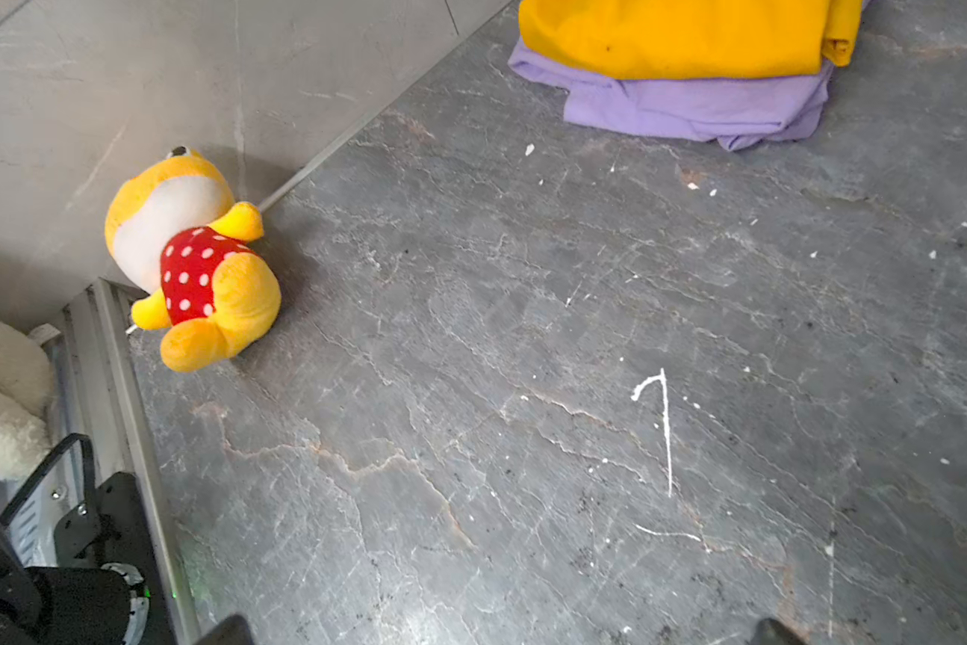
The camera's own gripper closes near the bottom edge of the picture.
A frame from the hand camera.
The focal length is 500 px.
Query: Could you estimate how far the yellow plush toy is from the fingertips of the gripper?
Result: approx. 41.8 cm
